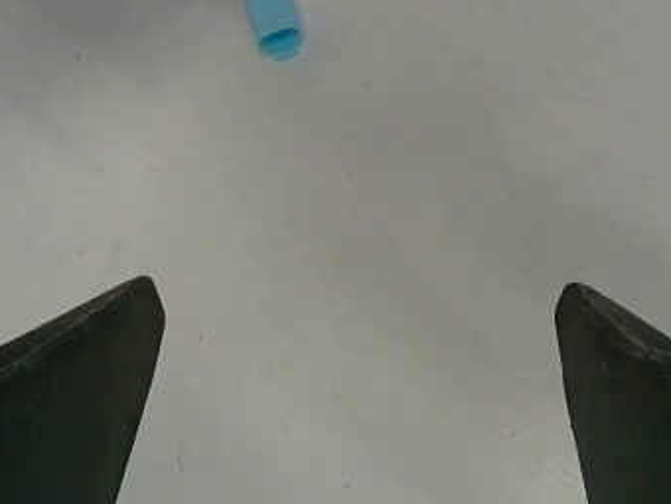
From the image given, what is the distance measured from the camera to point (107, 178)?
40.7 cm

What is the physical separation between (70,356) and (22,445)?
0.63 inches

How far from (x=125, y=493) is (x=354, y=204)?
0.537ft

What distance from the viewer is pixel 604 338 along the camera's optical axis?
11.8 centimetres

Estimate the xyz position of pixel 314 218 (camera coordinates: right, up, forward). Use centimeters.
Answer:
(-1.0, 1.6, 37.4)

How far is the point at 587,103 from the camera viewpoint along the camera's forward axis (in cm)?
36.4

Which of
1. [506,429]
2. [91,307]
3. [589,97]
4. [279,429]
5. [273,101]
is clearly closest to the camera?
[91,307]

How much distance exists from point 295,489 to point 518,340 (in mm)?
113

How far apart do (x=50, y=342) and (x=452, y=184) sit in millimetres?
275

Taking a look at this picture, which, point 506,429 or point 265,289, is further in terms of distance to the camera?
point 265,289

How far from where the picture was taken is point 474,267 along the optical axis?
348mm

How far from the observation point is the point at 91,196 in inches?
15.96

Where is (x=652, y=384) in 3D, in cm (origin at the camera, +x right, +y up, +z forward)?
(4.0, -1.7, 9.7)

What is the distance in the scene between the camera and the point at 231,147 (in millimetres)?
398

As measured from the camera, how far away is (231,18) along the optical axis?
16.90 inches

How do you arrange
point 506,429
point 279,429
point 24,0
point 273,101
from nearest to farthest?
point 506,429 → point 279,429 → point 273,101 → point 24,0

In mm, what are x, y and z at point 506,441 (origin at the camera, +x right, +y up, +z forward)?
(71, -78, 318)

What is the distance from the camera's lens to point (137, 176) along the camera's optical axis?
404 millimetres

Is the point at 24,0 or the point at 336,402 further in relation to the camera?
the point at 24,0

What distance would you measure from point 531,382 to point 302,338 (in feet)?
0.337

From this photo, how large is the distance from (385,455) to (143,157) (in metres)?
0.198

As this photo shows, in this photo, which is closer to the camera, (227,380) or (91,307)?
(91,307)

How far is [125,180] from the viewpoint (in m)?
0.405
